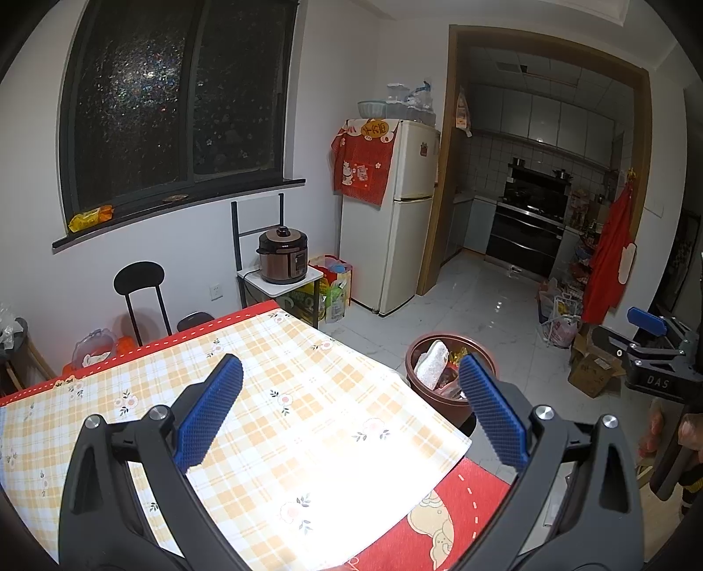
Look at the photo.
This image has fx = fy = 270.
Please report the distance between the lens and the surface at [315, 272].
Around 1624 millimeters.
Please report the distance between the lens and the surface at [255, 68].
Around 1220 millimeters.
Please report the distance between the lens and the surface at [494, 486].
Around 315 millimeters.
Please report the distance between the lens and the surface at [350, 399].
Around 491 millimeters.
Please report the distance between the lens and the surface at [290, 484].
Around 331 millimeters.
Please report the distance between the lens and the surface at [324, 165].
Around 1813 millimeters.
